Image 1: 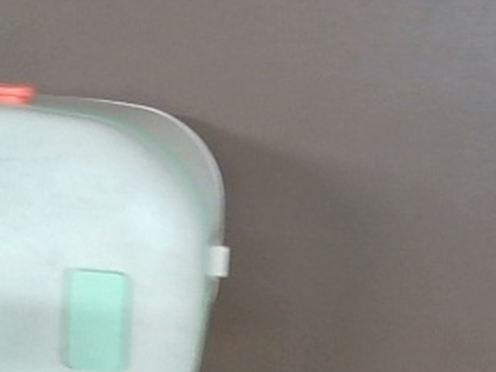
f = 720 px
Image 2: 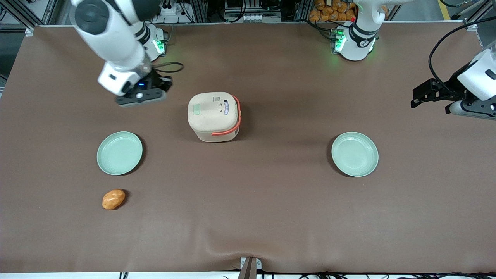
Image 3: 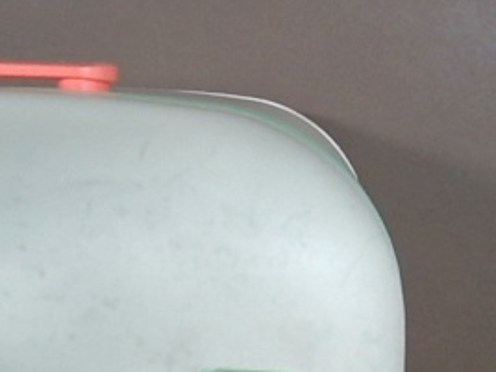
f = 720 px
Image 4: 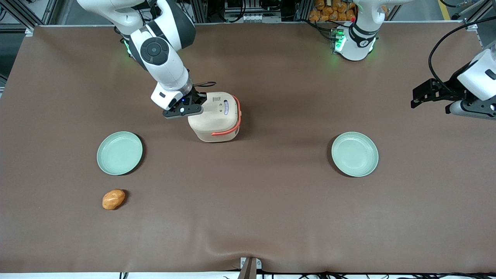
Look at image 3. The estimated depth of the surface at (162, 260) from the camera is 16.2 cm.
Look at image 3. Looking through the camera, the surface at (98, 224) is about 16.3 cm away.
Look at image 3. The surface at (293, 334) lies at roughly 16.3 cm from the camera.
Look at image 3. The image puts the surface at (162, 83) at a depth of 33.6 cm.
